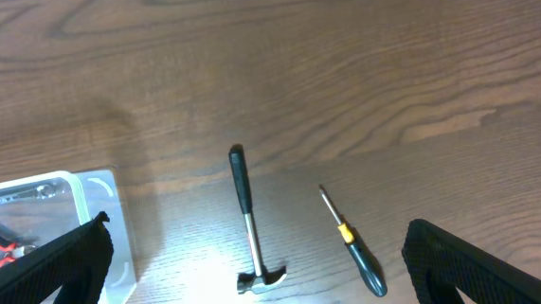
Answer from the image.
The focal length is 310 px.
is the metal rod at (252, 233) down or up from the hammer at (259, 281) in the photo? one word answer up
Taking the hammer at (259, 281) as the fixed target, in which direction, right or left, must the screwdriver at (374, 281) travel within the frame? left
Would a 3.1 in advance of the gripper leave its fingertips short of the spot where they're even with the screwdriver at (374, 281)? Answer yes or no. yes
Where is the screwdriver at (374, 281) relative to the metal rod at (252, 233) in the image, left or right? right
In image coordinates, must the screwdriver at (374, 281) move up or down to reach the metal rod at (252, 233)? up
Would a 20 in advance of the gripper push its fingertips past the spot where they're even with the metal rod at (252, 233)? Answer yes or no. yes
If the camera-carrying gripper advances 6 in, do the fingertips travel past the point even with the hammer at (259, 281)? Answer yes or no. no
